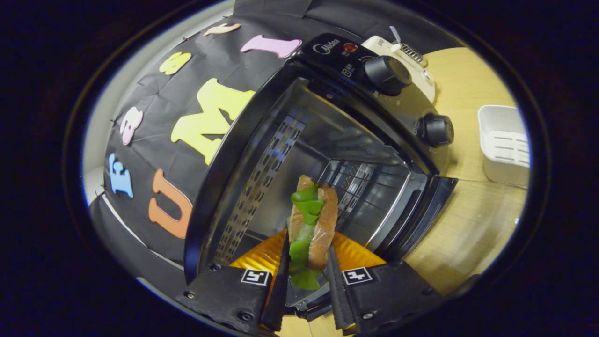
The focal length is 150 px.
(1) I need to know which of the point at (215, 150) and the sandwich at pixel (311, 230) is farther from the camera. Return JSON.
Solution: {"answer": "point at (215, 150)"}
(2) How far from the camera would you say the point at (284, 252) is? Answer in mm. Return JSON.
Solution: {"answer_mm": 95}
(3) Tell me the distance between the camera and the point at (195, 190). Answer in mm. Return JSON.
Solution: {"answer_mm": 502}
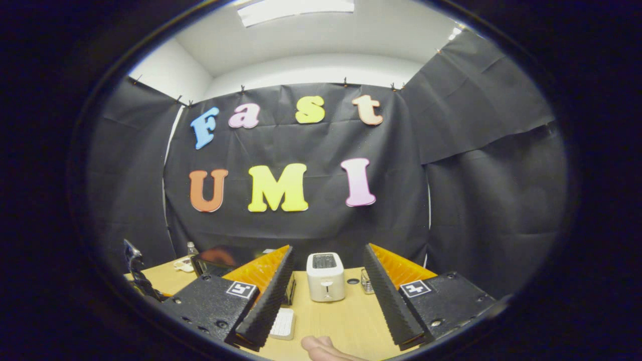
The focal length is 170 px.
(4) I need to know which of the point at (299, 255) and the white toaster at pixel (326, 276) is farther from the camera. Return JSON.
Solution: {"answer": "point at (299, 255)"}
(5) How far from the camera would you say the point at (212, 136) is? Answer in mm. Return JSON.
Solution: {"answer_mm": 890}
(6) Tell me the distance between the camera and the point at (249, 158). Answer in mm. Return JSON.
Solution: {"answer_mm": 926}
